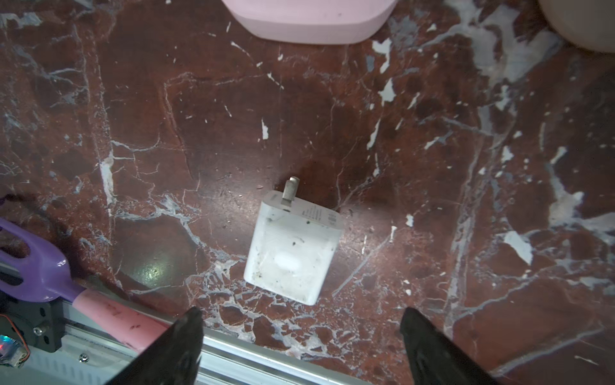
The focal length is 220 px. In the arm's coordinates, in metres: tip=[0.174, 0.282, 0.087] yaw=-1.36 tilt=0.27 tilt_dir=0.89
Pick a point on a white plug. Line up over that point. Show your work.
White plug: at (292, 246)
Going straight down, the gripper lands at: (309, 259)
Offset right in the picture ≈ -0.011 m
Offset up in the picture ≈ 0.007 m
Picture right, in the arm's axes = (cos(yaw), sin(yaw)) = (cos(-1.36), sin(-1.36)) = (0.209, -0.978)
Picture up, in the arm's axes = (-sin(yaw), cos(yaw)) = (0.978, 0.209)
Move = offset right × picture right + offset up × picture up = -0.011 × (0.209, -0.978) + 0.007 × (0.978, 0.209) = (0.005, 0.012) m
New position = tip + move = (0.174, 0.282) + (0.005, 0.012) = (0.179, 0.294) m
Distance to move = √(0.005² + 0.012²) = 0.013 m
Lined up to begin with (within 0.02 m)? 0.013 < 0.02, so yes
